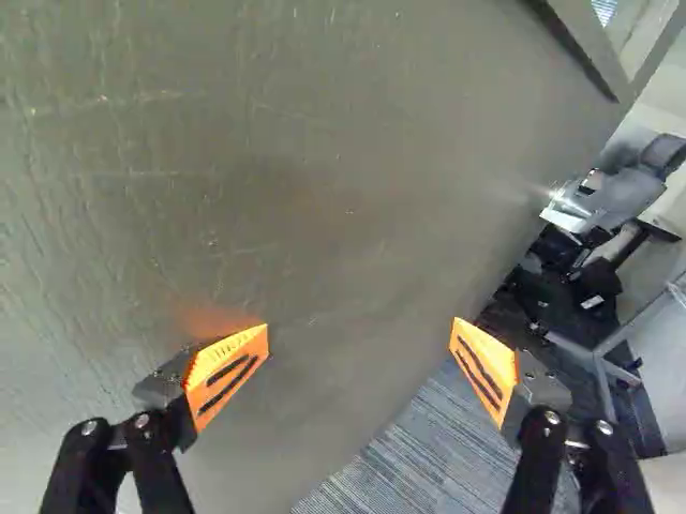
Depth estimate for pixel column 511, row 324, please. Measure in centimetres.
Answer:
about 168.7 cm
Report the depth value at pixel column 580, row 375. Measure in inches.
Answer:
about 57.3 in
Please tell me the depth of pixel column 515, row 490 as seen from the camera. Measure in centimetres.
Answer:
about 7.9 cm
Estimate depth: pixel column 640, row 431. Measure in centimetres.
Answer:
about 125.1 cm
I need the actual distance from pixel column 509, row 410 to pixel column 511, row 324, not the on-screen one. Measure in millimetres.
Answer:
about 1883 mm
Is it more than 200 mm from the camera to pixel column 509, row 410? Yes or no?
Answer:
no
